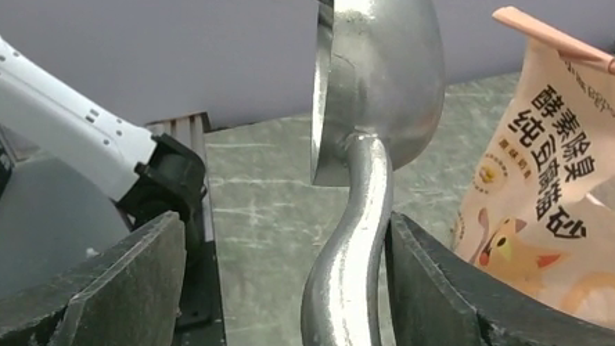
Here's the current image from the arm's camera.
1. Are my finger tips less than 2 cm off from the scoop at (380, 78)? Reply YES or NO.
NO.
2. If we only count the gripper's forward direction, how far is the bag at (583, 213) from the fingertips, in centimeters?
Approximately 12.9 cm.
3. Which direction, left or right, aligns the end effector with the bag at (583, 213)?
Right.
